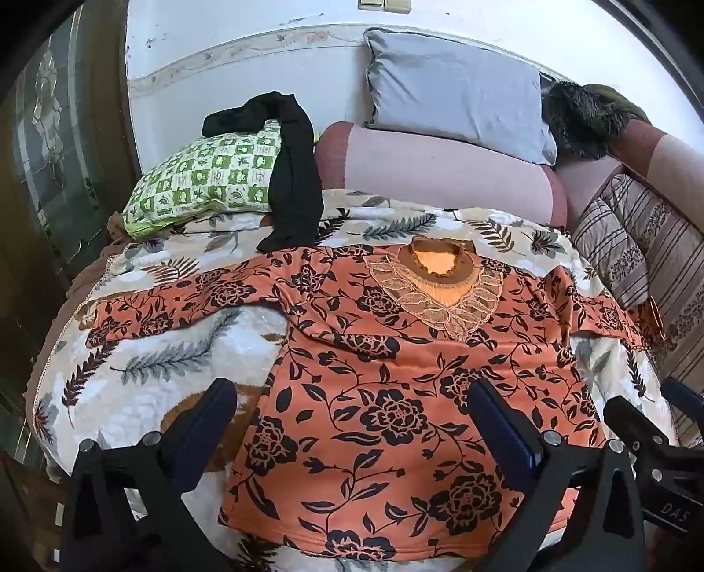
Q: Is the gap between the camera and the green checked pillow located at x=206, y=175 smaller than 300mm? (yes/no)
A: No.
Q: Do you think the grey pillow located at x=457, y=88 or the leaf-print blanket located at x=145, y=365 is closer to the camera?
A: The leaf-print blanket.
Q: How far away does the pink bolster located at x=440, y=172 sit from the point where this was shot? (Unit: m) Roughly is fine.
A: About 0.62m.
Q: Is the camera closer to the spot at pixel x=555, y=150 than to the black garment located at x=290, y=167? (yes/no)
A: No.
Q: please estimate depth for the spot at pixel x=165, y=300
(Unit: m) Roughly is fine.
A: About 0.39m.
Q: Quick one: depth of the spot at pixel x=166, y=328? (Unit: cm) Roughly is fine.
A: About 34cm.
